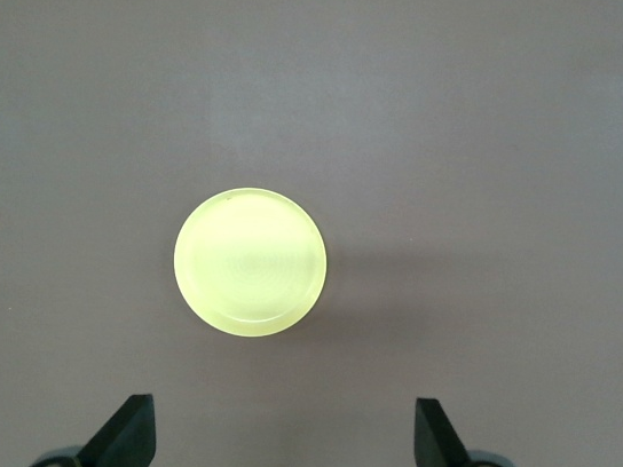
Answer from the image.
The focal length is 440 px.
Is the bright round disc located at column 251, row 261 at a distance of less than 0.3 m from the tips of the gripper fingers? True or false?
Answer: false
